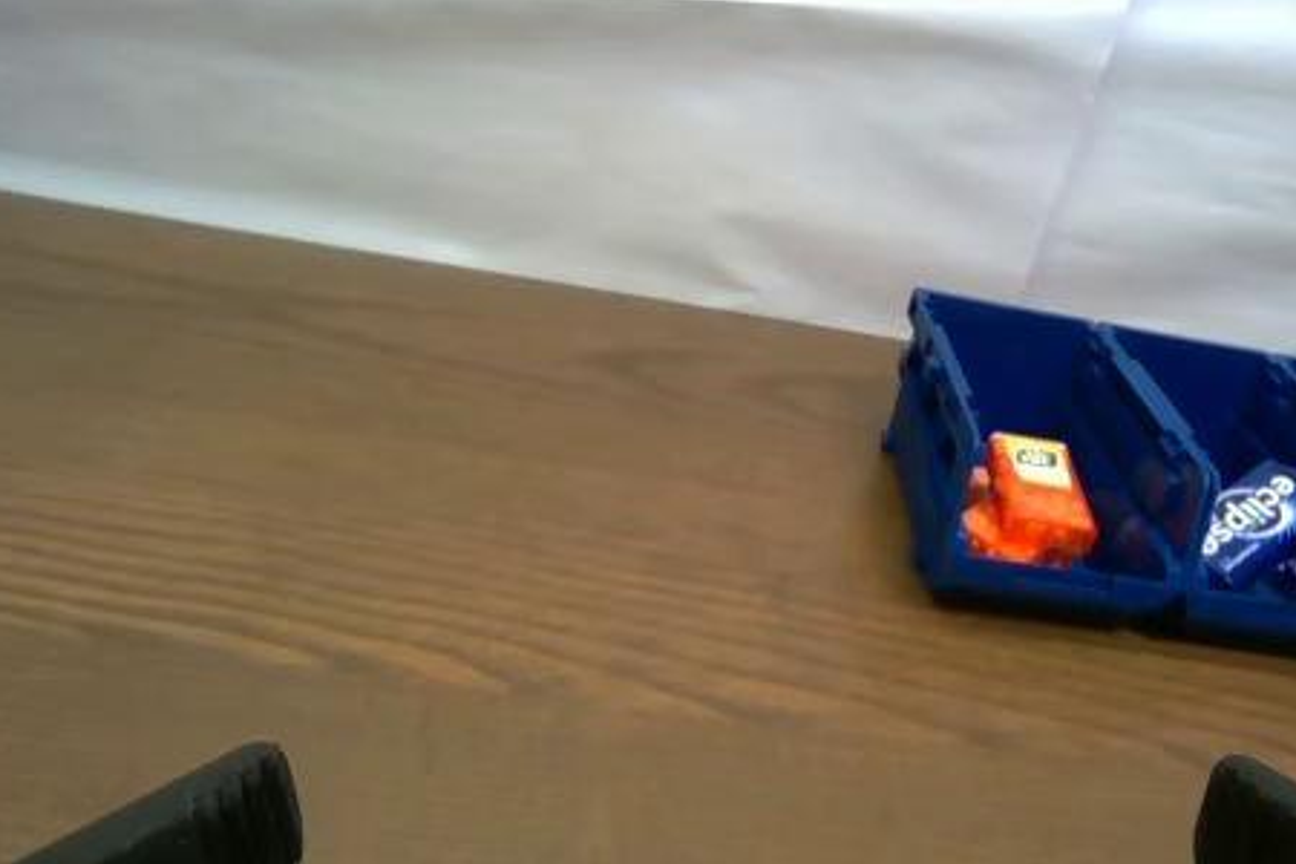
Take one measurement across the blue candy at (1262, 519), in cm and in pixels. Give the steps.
Real span ≈ 3.6 cm
Endpoints: (1237, 483), (1287, 554)
Apparent span = √((1287 - 1237)² + (554 - 483)²) = 87 px
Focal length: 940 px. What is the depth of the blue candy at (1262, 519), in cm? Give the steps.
Depth = focal length · real span / apparent span = 940 · 3.6 / 87 = 38.9 cm
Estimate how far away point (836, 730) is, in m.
0.329
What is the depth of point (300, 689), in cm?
30.3
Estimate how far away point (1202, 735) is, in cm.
35.6
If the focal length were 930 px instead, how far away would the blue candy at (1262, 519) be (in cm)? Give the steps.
Depth = focal length · real span / apparent span = 930 · 3.6 / 87 = 38.5 cm
